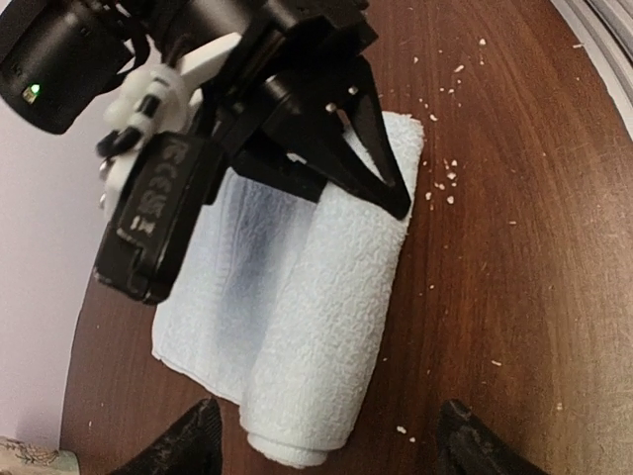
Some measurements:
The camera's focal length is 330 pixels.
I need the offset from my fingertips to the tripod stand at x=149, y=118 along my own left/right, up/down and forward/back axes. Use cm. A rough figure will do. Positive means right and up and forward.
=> Not in the image
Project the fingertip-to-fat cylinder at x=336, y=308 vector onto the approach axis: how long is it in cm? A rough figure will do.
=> 4
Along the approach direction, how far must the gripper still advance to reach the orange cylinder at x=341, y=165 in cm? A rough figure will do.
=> Not found
